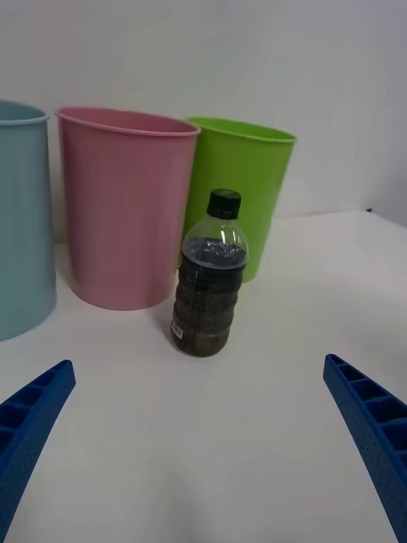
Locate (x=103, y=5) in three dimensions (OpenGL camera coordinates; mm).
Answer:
(-127, 343, -423)

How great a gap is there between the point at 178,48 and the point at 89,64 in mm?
136

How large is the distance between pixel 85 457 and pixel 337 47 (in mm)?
771

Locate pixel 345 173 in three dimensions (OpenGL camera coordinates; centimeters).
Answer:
(36.8, 25.6, -85.1)

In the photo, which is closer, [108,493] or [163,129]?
[108,493]

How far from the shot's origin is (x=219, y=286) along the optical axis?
33.2 centimetres

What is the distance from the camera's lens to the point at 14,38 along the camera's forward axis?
0.398 m

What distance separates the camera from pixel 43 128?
308mm

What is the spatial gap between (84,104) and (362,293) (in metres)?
0.526

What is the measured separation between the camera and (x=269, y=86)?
0.603 m

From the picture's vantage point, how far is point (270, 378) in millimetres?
363

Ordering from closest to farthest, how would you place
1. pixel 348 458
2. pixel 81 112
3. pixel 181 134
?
1. pixel 348 458
2. pixel 181 134
3. pixel 81 112

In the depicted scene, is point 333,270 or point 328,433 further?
point 333,270

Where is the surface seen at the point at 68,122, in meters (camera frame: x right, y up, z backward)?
(-0.133, 0.150, -0.329)

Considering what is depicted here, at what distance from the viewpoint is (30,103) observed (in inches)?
17.33

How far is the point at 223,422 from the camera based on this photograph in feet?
1.006

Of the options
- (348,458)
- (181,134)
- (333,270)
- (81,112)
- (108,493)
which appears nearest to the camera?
(108,493)

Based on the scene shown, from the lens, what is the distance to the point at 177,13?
46.9 centimetres

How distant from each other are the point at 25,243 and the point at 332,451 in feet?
1.146

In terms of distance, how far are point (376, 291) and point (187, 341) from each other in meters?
0.382

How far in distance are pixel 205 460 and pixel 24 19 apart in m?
0.518

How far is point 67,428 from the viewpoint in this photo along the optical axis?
28.2 centimetres

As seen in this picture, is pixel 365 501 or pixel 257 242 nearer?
pixel 365 501
